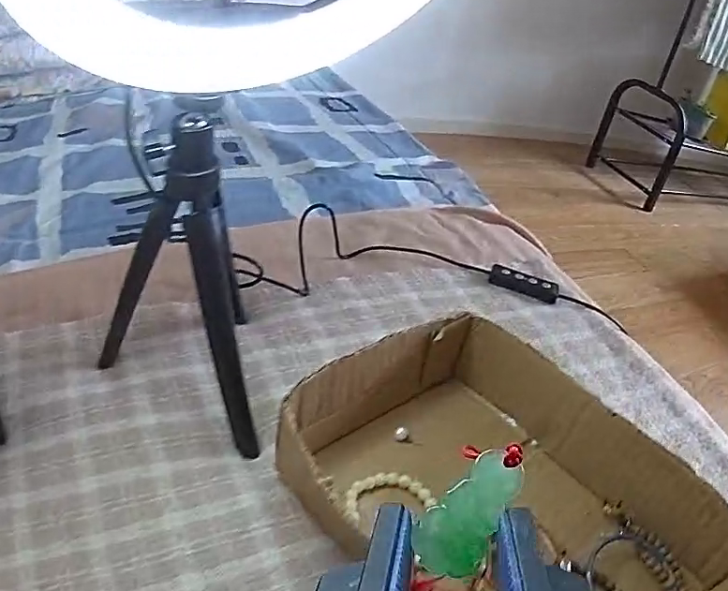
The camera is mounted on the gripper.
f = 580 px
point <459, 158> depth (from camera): 1753mm
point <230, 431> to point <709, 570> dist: 322mm
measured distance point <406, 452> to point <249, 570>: 127mm
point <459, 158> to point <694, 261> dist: 778mm
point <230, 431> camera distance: 360mm
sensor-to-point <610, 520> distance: 328mm
